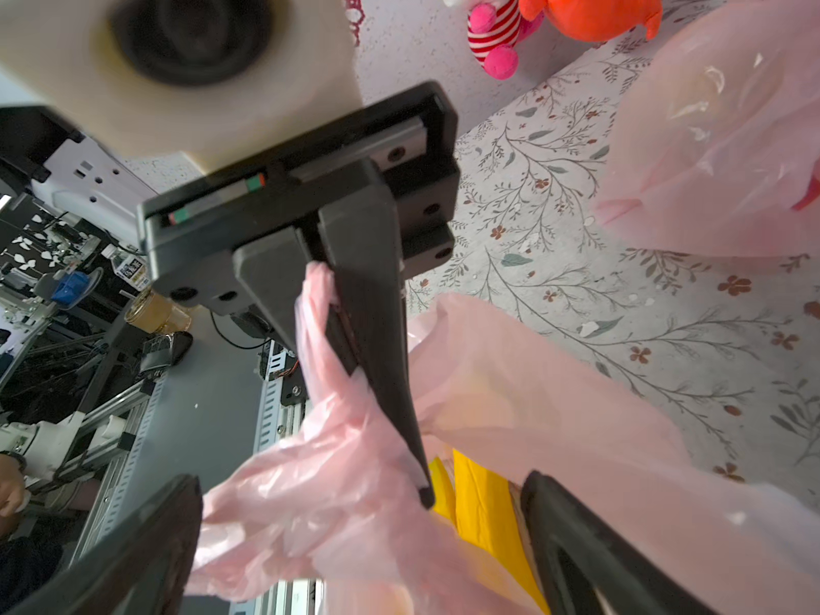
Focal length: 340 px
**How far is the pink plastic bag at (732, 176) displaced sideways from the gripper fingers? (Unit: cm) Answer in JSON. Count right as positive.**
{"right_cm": 23.4}

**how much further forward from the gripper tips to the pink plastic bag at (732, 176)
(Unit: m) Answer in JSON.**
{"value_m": 0.169}

